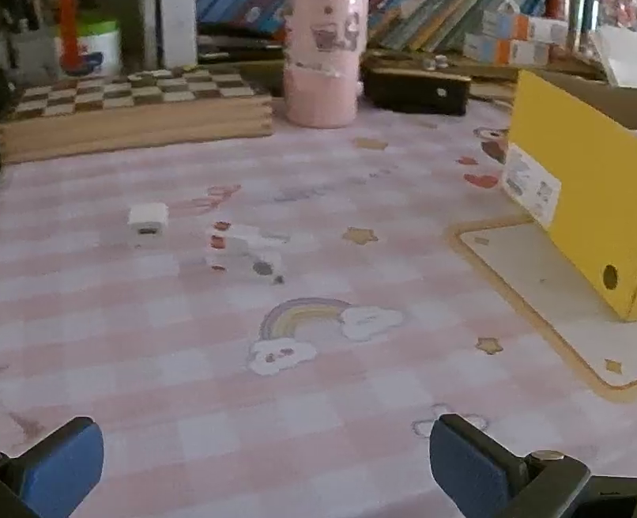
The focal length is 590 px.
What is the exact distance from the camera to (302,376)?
1.026 feet

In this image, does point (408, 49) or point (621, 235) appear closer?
point (621, 235)

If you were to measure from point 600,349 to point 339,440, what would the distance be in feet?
0.614

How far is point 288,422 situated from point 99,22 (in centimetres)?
62.7

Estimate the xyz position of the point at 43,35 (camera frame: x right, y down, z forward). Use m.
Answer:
(-0.387, -0.325, 0.741)

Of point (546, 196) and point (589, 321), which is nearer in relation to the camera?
point (589, 321)

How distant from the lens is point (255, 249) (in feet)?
1.377

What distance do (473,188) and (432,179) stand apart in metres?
0.040

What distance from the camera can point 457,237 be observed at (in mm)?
457

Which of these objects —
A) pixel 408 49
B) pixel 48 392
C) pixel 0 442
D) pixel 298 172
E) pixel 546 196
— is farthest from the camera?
pixel 408 49

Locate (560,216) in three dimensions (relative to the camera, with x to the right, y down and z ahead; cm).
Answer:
(19.4, -3.5, 44.6)

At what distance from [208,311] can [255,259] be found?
65mm

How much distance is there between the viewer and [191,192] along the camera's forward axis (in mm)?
493

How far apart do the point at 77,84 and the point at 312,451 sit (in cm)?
53.5

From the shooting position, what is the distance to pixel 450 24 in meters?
0.865

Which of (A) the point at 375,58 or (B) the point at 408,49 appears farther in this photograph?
(B) the point at 408,49

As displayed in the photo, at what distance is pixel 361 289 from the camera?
0.386m

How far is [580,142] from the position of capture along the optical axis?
16.20 inches

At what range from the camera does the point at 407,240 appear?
44.6cm

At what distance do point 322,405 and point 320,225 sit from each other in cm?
19.0

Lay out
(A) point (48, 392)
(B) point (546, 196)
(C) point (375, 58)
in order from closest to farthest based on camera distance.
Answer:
(A) point (48, 392) → (B) point (546, 196) → (C) point (375, 58)

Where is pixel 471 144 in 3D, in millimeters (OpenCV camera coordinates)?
(172, -128, 641)

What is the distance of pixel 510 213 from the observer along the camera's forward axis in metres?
0.499
